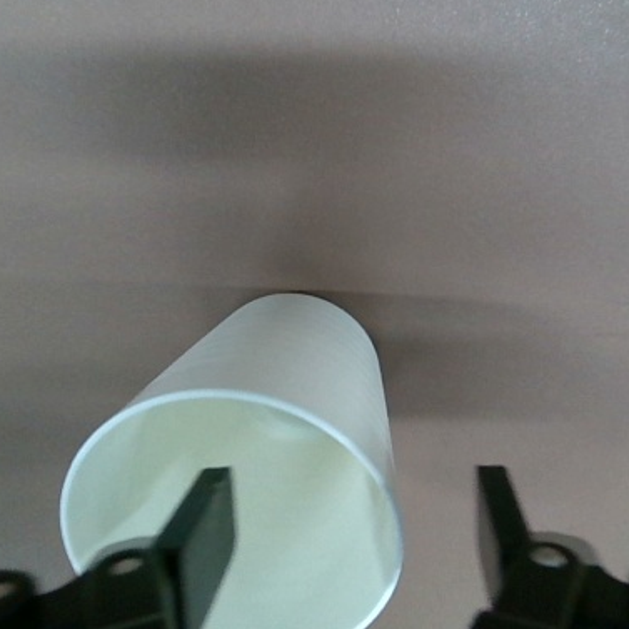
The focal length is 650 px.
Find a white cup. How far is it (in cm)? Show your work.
Location: (276, 397)
Edge pixels: (157, 379), (370, 621)
Apparent size = √((370 - 157)² + (621 - 379)²) = 322 px
True size ≈ 7.2 cm
Depth = focal length · true size / apparent size = 650 · 7.2 / 322 = 14.5 cm
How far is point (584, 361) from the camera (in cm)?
21.0
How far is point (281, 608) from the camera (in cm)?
15.6
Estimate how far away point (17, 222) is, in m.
0.20
